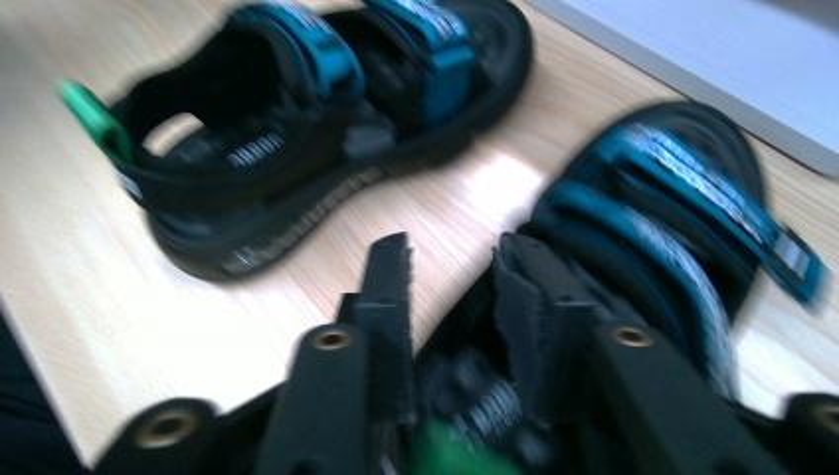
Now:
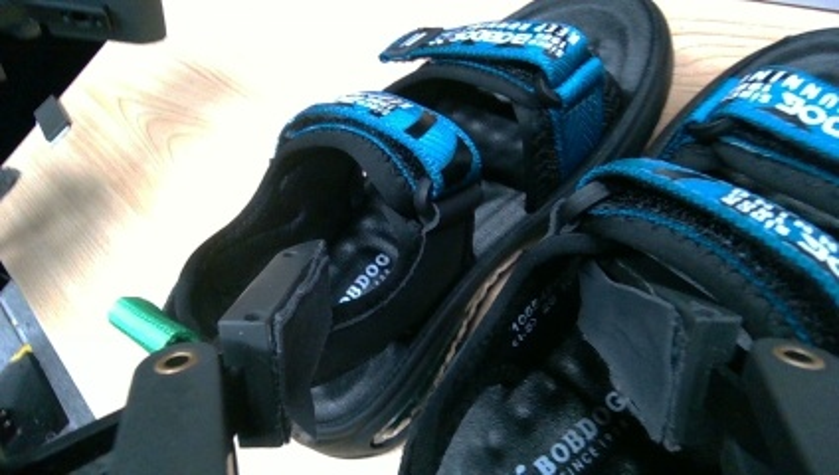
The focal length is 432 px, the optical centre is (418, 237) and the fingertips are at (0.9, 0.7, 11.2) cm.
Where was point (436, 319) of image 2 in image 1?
[297, 190]
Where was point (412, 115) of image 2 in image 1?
[325, 35]
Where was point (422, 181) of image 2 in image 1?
[316, 83]
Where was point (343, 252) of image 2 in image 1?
[248, 124]
